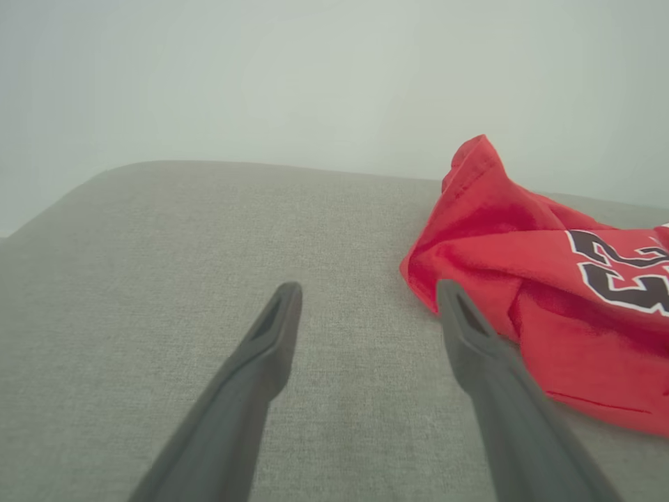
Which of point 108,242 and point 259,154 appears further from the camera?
point 259,154

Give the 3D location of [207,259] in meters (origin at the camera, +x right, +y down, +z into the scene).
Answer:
(-0.095, 0.007, 0.269)

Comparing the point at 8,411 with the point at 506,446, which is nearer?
the point at 506,446

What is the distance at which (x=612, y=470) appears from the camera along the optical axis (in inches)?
5.94

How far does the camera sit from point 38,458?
15.9cm

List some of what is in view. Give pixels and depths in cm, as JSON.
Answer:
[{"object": "garment", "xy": [626, 349], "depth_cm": 18.5}]

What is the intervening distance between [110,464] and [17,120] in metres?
0.724

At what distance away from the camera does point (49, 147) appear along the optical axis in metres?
0.662

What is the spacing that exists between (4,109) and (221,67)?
394 millimetres

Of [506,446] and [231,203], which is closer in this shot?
[506,446]

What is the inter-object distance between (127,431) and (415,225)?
0.257 meters

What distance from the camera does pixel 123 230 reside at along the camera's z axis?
0.303 meters

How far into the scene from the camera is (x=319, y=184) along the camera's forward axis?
0.399 metres

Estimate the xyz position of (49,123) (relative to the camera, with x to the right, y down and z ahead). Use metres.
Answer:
(-0.487, -0.218, 0.632)

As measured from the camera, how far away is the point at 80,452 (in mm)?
161

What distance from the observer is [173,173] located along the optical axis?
40.3 cm

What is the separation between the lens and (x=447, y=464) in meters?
0.156

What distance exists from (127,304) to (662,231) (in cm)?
44.1
